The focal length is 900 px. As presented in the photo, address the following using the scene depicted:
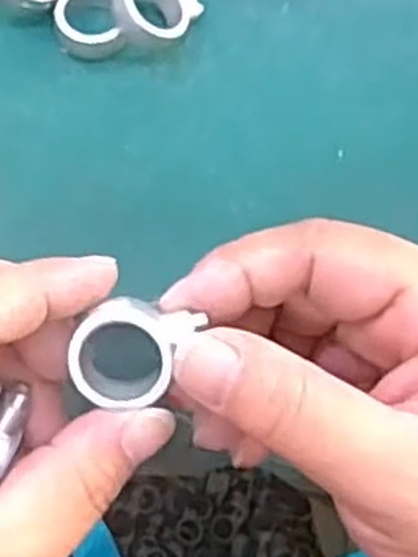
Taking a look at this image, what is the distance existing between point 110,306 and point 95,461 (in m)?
0.035

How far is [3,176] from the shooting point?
0.285 meters

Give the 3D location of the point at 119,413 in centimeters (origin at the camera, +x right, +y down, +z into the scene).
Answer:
(-2.1, 3.1, 21.3)

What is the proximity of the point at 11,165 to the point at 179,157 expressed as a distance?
0.055m

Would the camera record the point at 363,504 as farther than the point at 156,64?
No

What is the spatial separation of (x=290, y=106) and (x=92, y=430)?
0.142 meters

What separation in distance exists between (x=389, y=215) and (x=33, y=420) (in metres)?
0.132

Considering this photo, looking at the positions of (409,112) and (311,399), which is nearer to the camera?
(311,399)

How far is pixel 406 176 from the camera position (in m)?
0.295

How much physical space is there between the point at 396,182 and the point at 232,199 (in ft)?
0.173

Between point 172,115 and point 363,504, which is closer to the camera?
point 363,504

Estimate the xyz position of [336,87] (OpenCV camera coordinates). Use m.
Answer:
(0.043, -0.064, 0.306)

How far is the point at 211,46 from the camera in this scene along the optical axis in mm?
307

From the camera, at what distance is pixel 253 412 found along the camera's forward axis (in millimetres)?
202

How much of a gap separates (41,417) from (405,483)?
3.50 inches

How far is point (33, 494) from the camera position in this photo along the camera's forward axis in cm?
20.1

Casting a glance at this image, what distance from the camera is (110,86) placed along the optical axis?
0.977 ft

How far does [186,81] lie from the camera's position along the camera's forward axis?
301 mm

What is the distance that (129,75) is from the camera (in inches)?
11.81

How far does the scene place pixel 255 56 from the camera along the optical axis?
1.010 ft

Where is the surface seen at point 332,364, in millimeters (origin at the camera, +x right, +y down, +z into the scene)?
(31, 22, 239)
